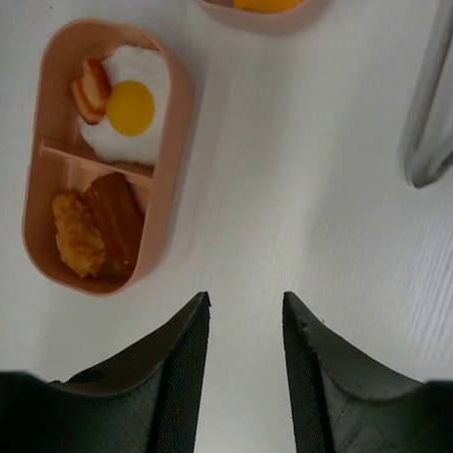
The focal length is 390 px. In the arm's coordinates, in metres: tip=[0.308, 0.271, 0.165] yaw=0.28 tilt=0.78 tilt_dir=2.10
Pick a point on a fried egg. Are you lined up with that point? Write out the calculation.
Fried egg: pixel (127, 135)
Going straight down, the gripper lands at: (293, 246)
Gap right in the picture ≈ -0.123 m
Gap up in the picture ≈ 0.082 m
Picture right, in the arm's axes = (cos(yaw), sin(yaw)) = (cos(0.28), sin(0.28)) = (0.961, 0.276)
Picture up, in the arm's axes = (-sin(yaw), cos(yaw)) = (-0.276, 0.961)
Move = gap right × picture right + gap up × picture up = -0.123 × (0.961, 0.276) + 0.082 × (-0.276, 0.961) = (-0.141, 0.045) m
Target = tip + move = (0.308, 0.271) + (-0.141, 0.045) = (0.167, 0.316) m
Length of the move = √((-0.141)² + 0.045²) = 0.148 m
Lined up (within 0.02 m)? 0.148 ≥ 0.02, so no
